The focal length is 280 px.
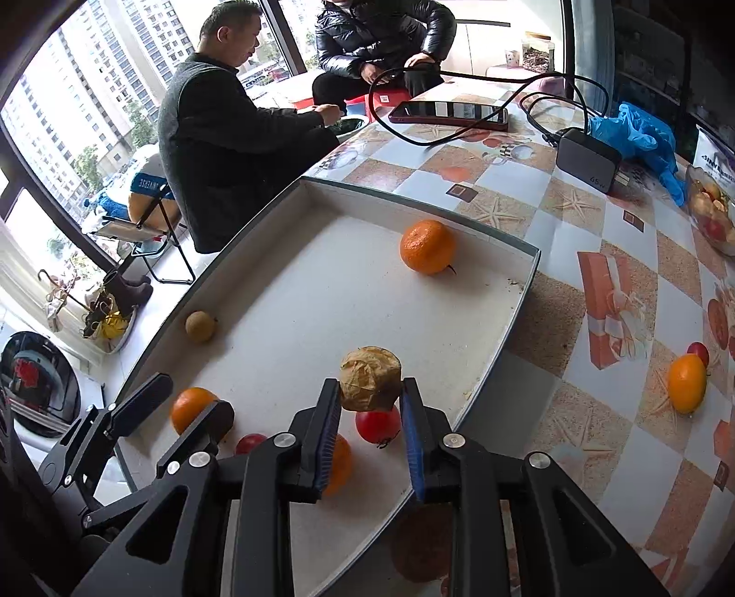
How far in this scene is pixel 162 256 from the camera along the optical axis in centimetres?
135.2

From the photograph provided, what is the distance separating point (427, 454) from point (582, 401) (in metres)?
0.121

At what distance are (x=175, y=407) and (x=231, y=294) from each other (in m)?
0.109

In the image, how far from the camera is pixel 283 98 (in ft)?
4.267

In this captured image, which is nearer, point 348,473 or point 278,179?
point 348,473

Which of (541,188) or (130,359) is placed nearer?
(541,188)

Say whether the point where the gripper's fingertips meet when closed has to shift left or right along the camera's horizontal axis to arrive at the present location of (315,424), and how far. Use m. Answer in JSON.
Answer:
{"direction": "left", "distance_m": 0.018}

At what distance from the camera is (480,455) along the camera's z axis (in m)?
0.067

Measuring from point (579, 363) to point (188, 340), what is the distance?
288 mm

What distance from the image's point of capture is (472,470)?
61mm

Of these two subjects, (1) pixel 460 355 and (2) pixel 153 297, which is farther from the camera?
(2) pixel 153 297

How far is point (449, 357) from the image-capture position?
158 millimetres

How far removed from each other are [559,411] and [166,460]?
19.7cm

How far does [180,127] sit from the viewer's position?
0.482m

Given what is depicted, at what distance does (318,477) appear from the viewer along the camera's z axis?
0.065 meters

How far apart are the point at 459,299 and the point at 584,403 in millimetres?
104

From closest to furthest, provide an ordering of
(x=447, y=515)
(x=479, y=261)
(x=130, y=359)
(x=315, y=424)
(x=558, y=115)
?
(x=315, y=424), (x=447, y=515), (x=479, y=261), (x=558, y=115), (x=130, y=359)

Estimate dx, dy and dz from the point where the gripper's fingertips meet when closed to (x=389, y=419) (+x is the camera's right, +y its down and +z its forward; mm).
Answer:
(8, 15, 3)

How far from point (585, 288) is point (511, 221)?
0.262ft

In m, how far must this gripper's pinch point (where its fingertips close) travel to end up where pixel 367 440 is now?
0.029

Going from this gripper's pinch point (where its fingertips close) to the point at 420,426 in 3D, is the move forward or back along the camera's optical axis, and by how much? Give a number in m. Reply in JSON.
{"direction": "back", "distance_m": 0.047}

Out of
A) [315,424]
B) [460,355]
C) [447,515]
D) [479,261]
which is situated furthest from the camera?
[479,261]

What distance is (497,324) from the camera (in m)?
0.161

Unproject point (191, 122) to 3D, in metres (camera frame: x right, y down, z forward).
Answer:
(-0.449, -0.478, 0.482)

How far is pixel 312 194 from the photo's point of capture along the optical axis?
24.1 centimetres

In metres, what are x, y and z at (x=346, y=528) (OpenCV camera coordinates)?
(-0.013, 0.117, 0.122)

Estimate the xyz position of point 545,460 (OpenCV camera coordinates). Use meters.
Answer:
(0.049, 0.041, 0.060)
